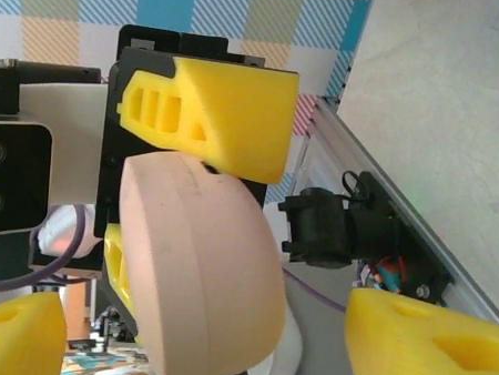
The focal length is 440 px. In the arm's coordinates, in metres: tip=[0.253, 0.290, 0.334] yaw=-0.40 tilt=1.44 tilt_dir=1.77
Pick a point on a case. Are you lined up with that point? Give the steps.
Case: at (195, 270)
Going straight down, the gripper lands: right of the image
Offset right in the image ≈ 0.016 m, after correcting for the viewing angle (in raw pixels, the point is left of the landing spot)
Offset up in the image ≈ 0.006 m
Image right, in the arm's axes = (cos(yaw), sin(yaw)) = (cos(-0.40), sin(-0.40)) = (0.921, -0.389)
Image up, in the arm's axes = (-sin(yaw), cos(yaw)) = (0.389, 0.921)
Move = offset right * image right + offset up * image up = 0.016 * (0.921, -0.389) + 0.006 * (0.389, 0.921) = (0.017, -0.001) m
Goal = tip + move = (0.253, 0.290) + (0.017, -0.001) = (0.270, 0.289) m
Distance to move = sqrt(0.017^2 + (-0.001)^2) = 0.017 m
Lined up (within 0.02 m)? 0.017 < 0.02, so yes
